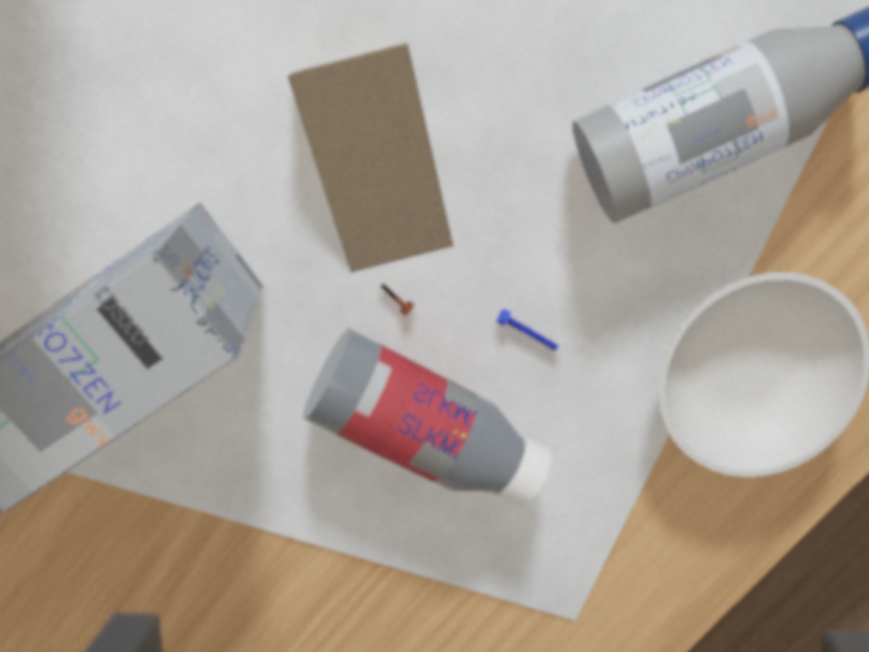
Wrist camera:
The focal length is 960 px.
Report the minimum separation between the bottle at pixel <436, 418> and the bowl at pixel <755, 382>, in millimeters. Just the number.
53
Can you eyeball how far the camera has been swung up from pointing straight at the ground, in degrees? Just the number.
17
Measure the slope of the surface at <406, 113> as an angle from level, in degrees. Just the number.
21
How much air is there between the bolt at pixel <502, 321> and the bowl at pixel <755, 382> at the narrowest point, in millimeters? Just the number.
47
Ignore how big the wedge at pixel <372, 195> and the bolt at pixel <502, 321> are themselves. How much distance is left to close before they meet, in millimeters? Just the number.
36
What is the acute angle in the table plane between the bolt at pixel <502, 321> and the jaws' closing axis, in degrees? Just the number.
32
